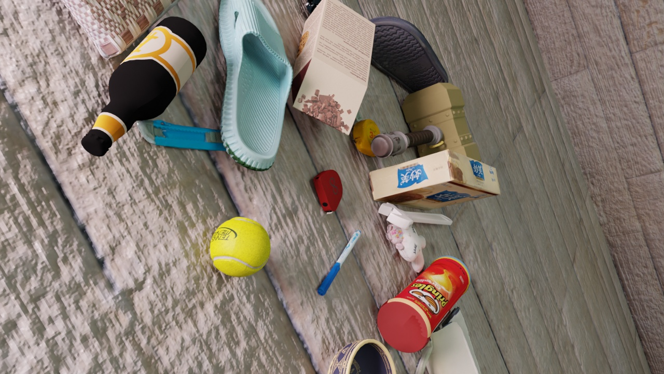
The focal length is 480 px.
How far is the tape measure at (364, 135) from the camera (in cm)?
82.4
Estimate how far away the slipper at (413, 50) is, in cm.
95.5
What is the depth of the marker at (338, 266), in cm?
70.7
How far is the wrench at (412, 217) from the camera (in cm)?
89.5
